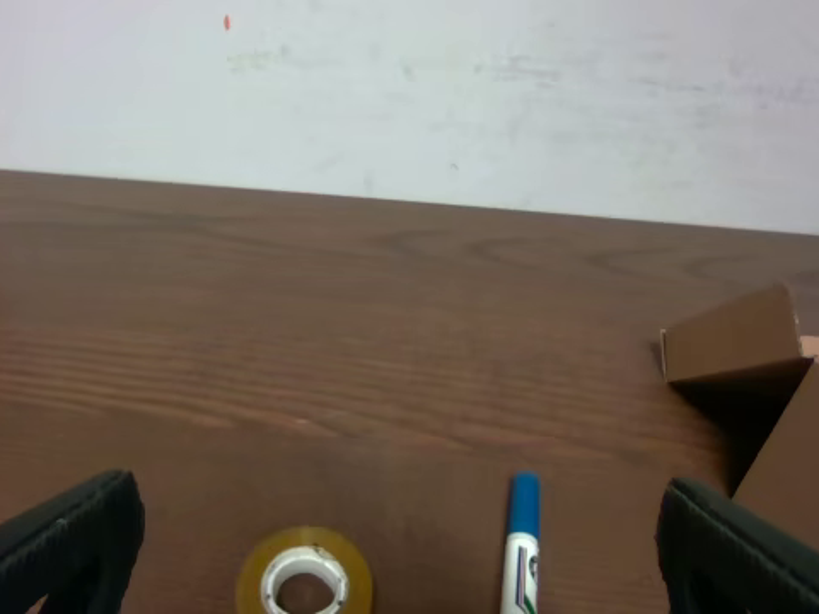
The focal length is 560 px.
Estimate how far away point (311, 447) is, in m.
0.311
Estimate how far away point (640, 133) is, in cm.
53.7
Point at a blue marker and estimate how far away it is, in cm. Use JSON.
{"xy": [521, 544], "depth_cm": 24.9}
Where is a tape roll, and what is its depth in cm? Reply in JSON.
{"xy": [297, 551], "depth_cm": 23.8}
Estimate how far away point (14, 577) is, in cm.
6.6
